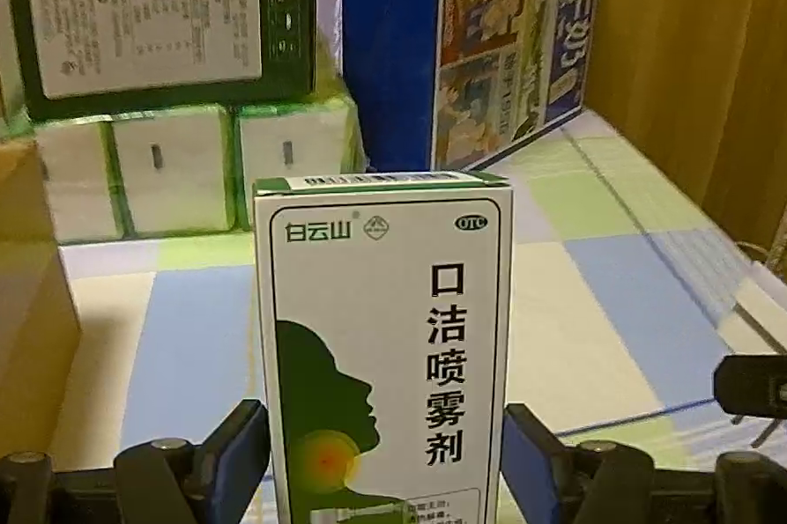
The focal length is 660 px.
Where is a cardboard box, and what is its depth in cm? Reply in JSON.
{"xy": [382, 275], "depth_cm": 13.6}
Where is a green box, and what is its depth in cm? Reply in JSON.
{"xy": [156, 12], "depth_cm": 38.1}
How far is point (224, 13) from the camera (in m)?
0.392
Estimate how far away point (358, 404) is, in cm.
14.1
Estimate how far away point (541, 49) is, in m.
0.571
